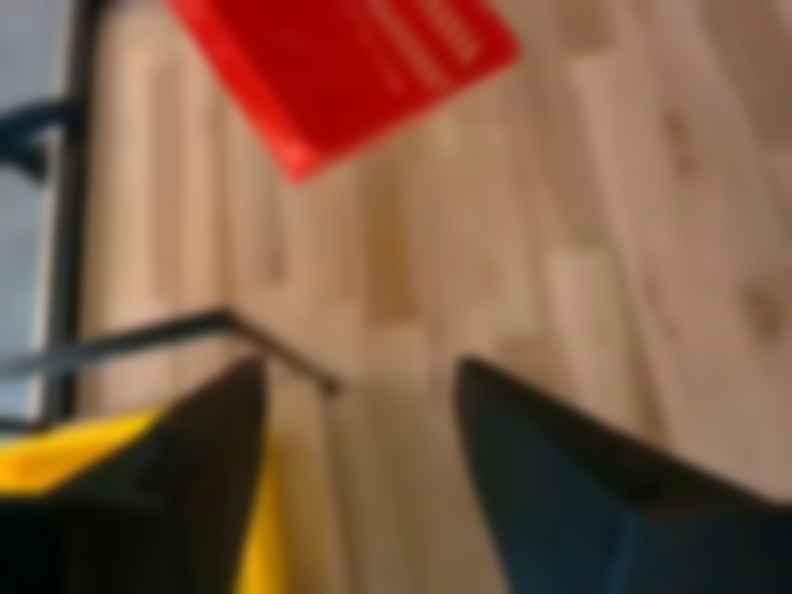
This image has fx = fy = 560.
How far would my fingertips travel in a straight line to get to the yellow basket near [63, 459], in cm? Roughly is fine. 27 centimeters
